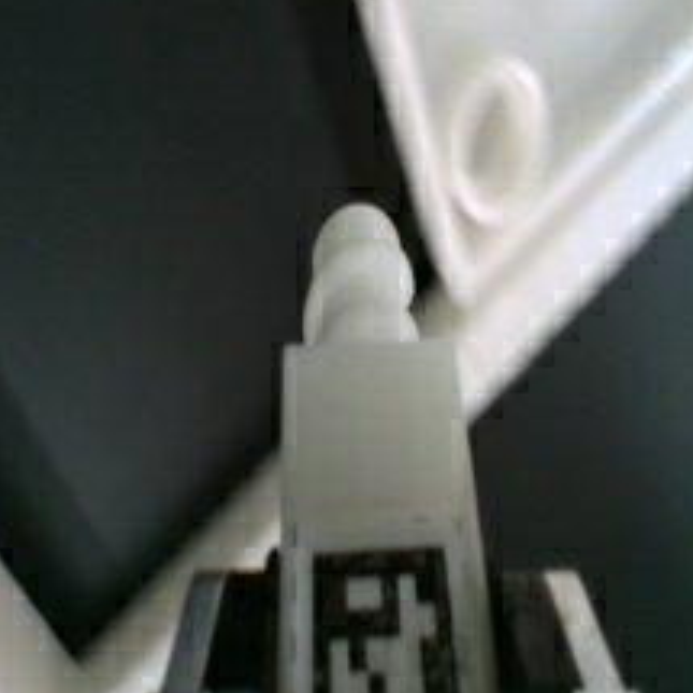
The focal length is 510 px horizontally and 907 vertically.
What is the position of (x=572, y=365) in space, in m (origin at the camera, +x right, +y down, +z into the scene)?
(0.106, 0.005, 0.238)

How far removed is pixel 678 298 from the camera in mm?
238

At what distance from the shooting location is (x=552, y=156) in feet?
0.63

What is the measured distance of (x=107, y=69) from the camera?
0.17 meters

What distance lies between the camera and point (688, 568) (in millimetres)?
285

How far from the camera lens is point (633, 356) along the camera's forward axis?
0.24 meters

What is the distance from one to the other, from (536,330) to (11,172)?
0.19 m

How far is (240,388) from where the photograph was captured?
21.3cm

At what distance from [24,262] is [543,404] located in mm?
219

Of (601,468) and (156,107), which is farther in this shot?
(601,468)

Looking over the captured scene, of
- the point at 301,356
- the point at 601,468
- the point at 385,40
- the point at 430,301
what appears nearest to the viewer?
the point at 301,356

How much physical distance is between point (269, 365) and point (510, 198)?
10.2cm

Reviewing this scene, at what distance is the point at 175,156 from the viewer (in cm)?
18.6

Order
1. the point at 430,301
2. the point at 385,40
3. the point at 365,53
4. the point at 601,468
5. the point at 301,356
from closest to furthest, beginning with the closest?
the point at 301,356 → the point at 385,40 → the point at 365,53 → the point at 430,301 → the point at 601,468

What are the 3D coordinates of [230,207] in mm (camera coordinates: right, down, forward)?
(-44, -30, 194)

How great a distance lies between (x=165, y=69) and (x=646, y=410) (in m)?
0.23

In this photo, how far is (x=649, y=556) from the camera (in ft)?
0.91

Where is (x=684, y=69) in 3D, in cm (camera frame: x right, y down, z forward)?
(12.2, -5.6, 18.1)

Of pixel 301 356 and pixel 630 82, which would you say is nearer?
pixel 301 356

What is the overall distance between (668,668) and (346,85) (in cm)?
27.8

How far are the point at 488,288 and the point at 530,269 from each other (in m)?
0.02

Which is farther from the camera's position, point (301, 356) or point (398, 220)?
point (398, 220)

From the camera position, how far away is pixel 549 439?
0.25 meters
